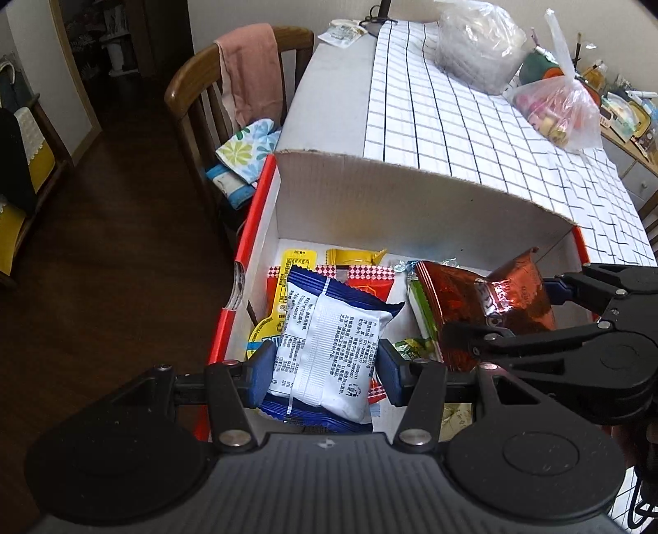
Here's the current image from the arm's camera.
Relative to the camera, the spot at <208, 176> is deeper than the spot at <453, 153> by 23.4 centimetres.
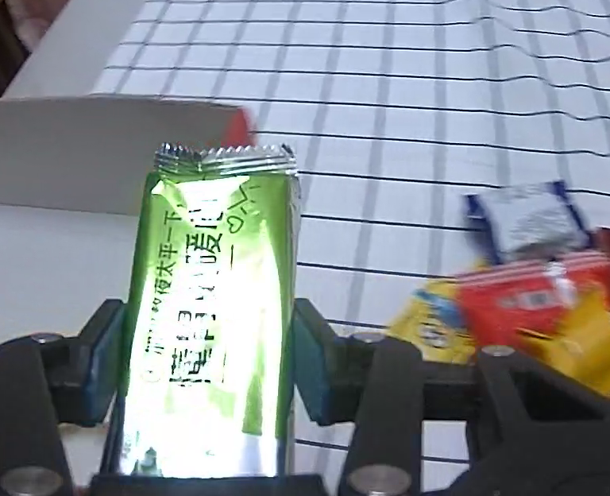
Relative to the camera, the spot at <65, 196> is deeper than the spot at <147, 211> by 26.1 centimetres.
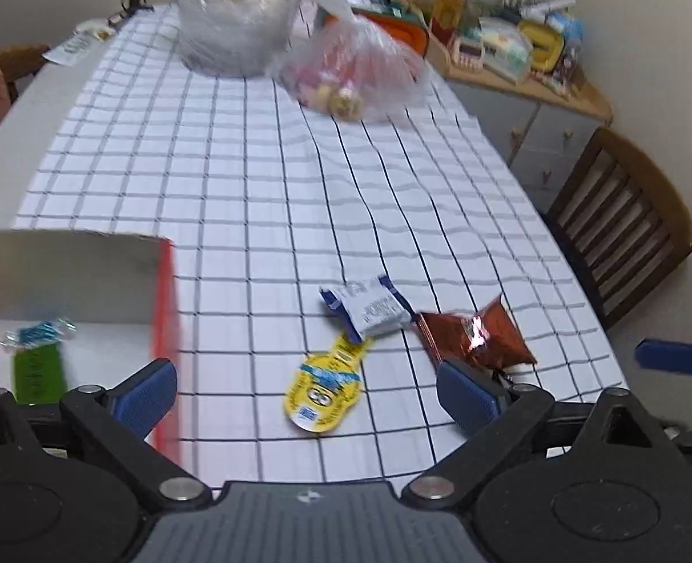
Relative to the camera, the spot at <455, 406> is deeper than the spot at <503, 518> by 6.8 centimetres.
